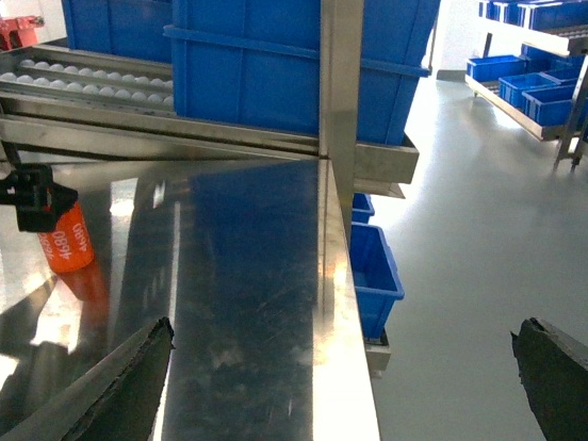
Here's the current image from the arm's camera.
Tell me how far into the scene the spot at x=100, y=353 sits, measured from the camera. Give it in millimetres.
~361 millimetres.
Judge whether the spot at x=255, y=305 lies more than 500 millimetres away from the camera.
No.
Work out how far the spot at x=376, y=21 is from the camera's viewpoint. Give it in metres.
~0.735 metres.
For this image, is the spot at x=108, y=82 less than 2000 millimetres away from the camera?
Yes.
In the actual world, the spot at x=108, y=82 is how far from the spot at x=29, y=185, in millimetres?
~752 millimetres.
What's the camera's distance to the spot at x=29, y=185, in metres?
~0.407 metres.
